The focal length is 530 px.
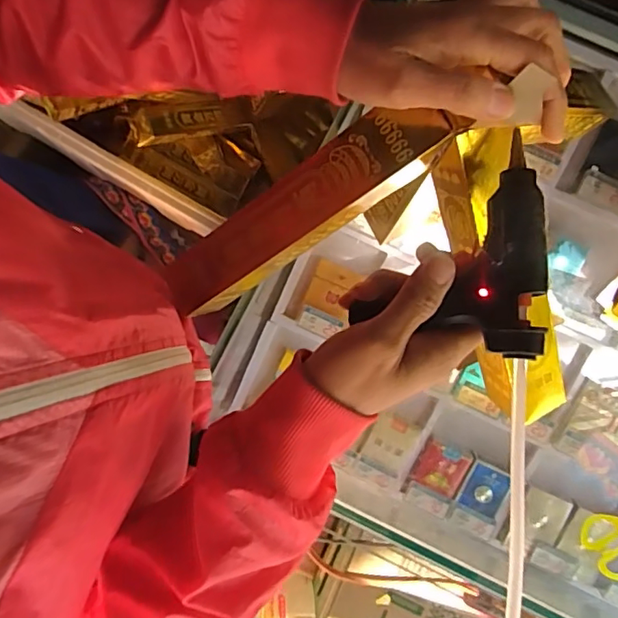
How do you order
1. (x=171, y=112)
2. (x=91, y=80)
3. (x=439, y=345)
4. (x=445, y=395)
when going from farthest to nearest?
(x=171, y=112)
(x=445, y=395)
(x=91, y=80)
(x=439, y=345)

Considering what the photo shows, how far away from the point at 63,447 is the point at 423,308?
178 millimetres

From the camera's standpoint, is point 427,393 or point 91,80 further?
point 427,393

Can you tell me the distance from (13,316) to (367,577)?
60.7 centimetres

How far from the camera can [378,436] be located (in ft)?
2.170

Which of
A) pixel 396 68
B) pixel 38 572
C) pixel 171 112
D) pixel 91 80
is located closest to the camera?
pixel 38 572

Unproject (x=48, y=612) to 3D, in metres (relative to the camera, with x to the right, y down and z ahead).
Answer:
(-0.102, 0.119, 0.220)

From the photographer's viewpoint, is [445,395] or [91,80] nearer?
[91,80]

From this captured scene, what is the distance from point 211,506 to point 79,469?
0.077 meters

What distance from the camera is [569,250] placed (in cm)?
60.1

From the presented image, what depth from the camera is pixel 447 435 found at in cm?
65.8

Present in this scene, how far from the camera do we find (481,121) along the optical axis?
273mm

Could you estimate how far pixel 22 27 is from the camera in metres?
0.284

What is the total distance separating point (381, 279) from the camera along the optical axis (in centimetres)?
31.2

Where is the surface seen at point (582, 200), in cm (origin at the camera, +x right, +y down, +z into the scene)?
(30.8, -12.3, 57.4)

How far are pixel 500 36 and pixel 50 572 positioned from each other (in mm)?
312

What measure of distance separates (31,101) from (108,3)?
80.5 cm

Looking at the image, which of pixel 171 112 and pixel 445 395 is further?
pixel 171 112

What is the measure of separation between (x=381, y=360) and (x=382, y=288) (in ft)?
0.185

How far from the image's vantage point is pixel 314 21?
0.269m

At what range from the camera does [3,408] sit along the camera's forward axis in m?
0.209

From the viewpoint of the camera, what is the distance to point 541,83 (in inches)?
10.06

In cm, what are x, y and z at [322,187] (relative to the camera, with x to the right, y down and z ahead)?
(0.9, -7.9, 33.3)
